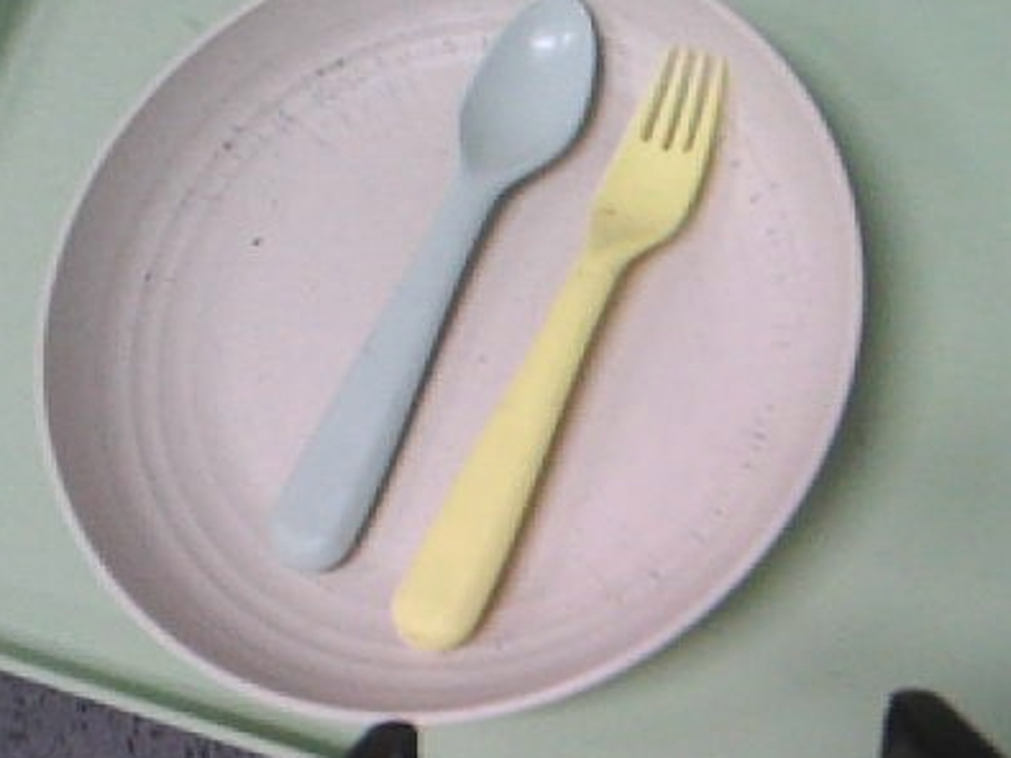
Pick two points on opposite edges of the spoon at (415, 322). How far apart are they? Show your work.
True size ≈ 16.4 cm
Opposite edges: (294, 566), (577, 0)
Size in the image = √((577 - 294)² + (566 - 0)²) = 633 px
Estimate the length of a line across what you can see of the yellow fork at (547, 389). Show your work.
True size ≈ 16.1 cm
Opposite edges: (420, 646), (714, 57)
Size in the image = √((714 - 420)² + (646 - 57)²) = 658 px
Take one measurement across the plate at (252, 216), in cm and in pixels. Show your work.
True size ≈ 19.4 cm
Opposite edges: (44, 327), (858, 327)
Size in the image = 858 - 44 = 814 px
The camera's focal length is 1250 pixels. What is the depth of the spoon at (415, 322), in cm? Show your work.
Depth = focal length × true size / size in the image = 1250 × 16.4 / 633 = 32.4 cm
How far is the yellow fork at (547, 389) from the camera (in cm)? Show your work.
Depth = focal length × true size / size in the image = 1250 × 16.1 / 658 = 30.6 cm
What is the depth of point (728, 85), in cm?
31.4
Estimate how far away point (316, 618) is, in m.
0.293
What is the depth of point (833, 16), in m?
0.329
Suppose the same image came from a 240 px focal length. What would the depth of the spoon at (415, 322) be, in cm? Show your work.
Depth = focal length × true size / size in the image = 240 × 16.4 / 633 = 6.2 cm
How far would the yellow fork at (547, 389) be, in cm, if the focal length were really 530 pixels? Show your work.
Depth = focal length × true size / size in the image = 530 × 16.1 / 658 = 13.0 cm
